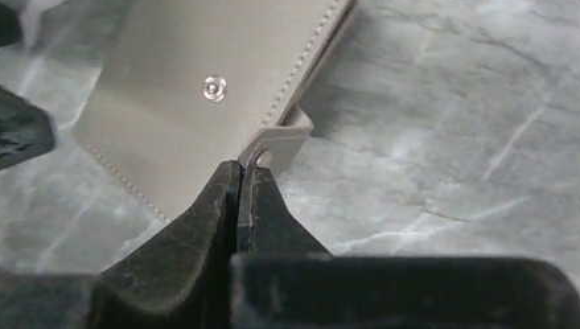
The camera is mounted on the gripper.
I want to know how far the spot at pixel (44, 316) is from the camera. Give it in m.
From the lens, the spot at pixel (44, 316) is about 0.032 meters away.
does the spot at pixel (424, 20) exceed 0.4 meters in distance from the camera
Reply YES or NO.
NO
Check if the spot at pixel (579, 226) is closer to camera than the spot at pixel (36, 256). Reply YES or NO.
YES
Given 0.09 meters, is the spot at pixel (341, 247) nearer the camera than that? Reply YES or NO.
NO
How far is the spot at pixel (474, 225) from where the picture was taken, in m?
The distance from the camera to the spot at pixel (474, 225) is 0.203 meters.
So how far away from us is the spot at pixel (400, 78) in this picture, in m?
The spot at pixel (400, 78) sits 0.199 meters from the camera.
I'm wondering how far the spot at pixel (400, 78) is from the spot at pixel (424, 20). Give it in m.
A straight line from the spot at pixel (424, 20) to the spot at pixel (400, 78) would be 0.021 meters long.
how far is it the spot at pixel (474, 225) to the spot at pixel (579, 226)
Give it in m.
The distance of the spot at pixel (474, 225) from the spot at pixel (579, 226) is about 0.033 meters.
